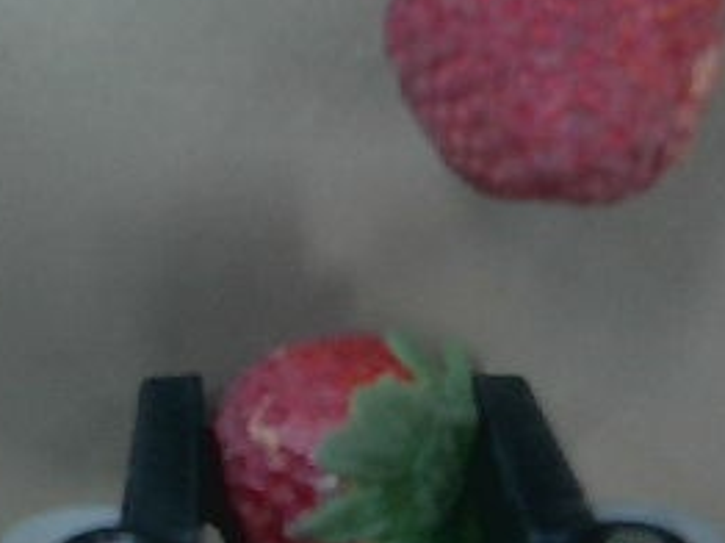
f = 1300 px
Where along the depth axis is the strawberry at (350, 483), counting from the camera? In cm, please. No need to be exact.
14 centimeters

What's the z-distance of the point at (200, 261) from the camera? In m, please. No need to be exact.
0.15 meters

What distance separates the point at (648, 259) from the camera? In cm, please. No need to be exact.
15 centimeters

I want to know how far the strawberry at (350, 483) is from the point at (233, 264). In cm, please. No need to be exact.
3 centimeters

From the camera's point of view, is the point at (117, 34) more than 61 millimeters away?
Yes

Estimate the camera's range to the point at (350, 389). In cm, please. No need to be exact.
14 centimeters

